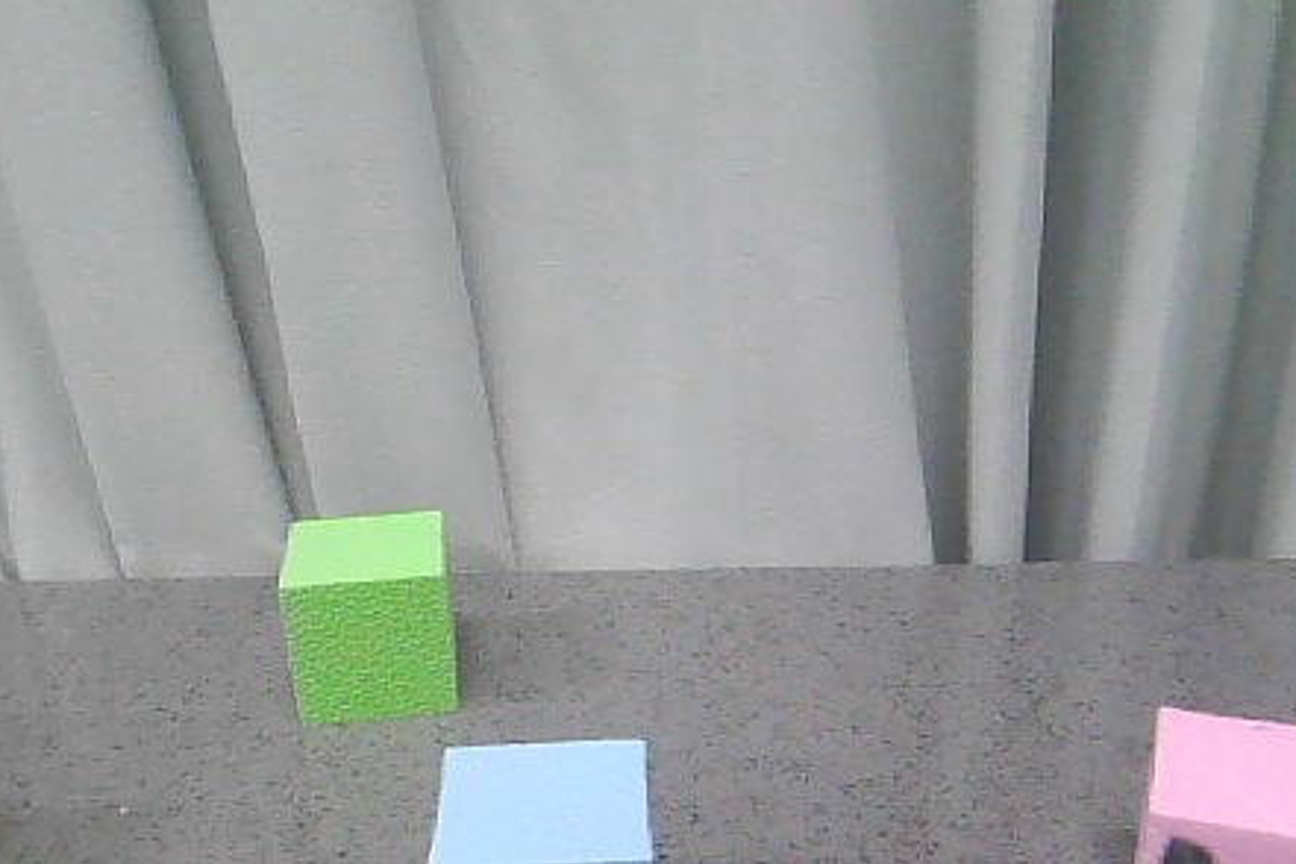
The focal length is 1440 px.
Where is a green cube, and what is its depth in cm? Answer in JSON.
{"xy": [362, 580], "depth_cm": 53.4}
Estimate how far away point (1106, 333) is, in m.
0.651
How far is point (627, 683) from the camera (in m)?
0.584
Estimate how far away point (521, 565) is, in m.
0.687
